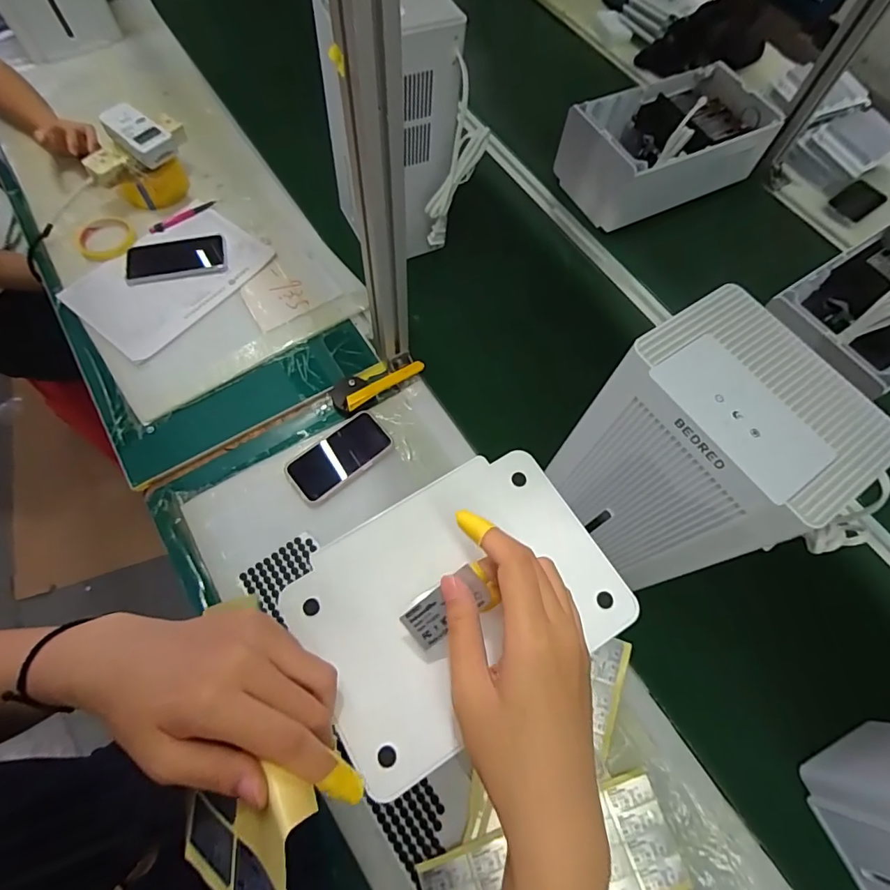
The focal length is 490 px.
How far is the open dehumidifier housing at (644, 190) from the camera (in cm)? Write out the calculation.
Edge pixels: (559, 186), (771, 105)
True size parallel to the image plane ≈ 43.2 cm
Size in the image = √((771 - 559)² + (186 - 105)²) = 227 px
Distance = focal length × true size / size in the image = 490 × 43.2 / 227 = 93.3 cm
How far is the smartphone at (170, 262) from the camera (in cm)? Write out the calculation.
Edge pixels: (126, 266), (224, 253)
True size parallel to the image plane ≈ 17.0 cm
Size in the image = √((224 - 126)² + (266 - 253)²) = 99 px
Distance = focal length × true size / size in the image = 490 × 17.0 / 99 = 84.1 cm
